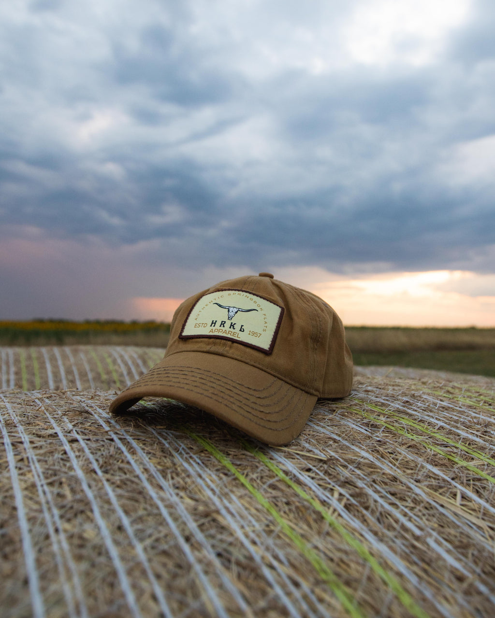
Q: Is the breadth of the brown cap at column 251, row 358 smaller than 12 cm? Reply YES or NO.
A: NO
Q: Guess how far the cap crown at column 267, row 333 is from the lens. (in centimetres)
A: The cap crown at column 267, row 333 sits about 56.8 cm away.
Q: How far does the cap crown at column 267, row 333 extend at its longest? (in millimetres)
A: About 187 mm, I think.
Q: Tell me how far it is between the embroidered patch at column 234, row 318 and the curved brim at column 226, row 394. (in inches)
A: About 4.3 in, straight-line.
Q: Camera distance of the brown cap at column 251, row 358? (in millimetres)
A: About 549 mm.
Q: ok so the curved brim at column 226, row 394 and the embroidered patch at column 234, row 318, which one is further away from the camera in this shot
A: It would be the embroidered patch.
